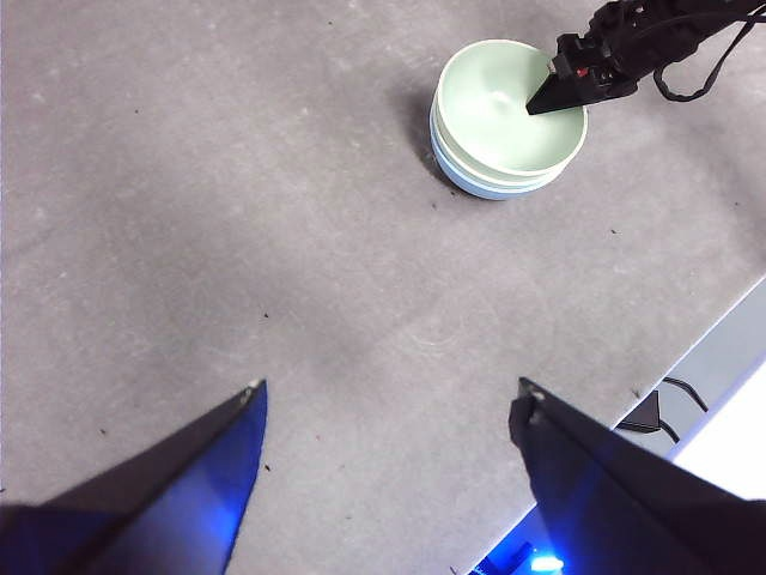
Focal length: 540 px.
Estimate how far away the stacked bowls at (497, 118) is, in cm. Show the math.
Physical size: about 14.6 cm
Endpoints: (452, 55), (546, 185)
Size in the image = sqrt((546 - 452)^2 + (185 - 55)^2) = 160 px
Depth = focal length * physical size / size in the image = 540 * 14.6 / 160 = 49.3 cm
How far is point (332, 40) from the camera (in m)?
0.594
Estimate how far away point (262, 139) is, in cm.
52.9
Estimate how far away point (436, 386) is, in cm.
45.9
